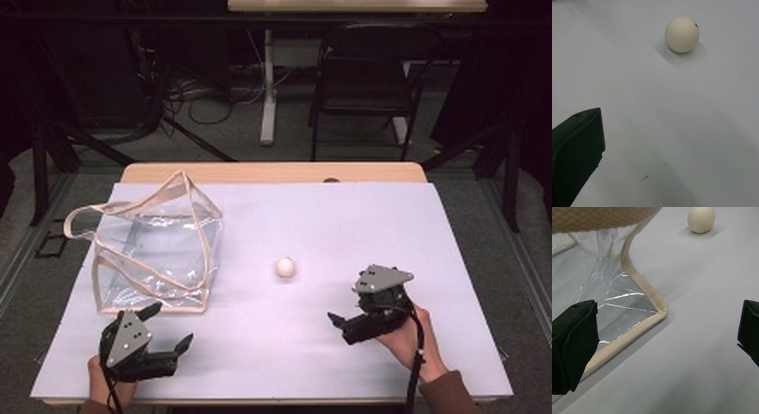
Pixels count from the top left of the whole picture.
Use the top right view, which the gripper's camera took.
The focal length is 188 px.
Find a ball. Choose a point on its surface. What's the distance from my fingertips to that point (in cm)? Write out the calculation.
Where the fingertips would meet: pixel (693, 114), depth ≈ 11.2 cm
Ball: pixel (681, 34), depth ≈ 20.1 cm
Forward = object depth - fingertip depth = 20.1 - 11.2 = 8.9 cm
Right of the fingertips ≈ -0.5 cm
Down from the fingertips ≈ -8.0 cm
Straight-line distance = √(forward² + right² + down²) = √(8.9² + (-0.5)² + (-8.0)²) = 12.0 cm
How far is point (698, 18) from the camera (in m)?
0.268
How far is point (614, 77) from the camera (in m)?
0.195
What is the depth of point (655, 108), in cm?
18.4
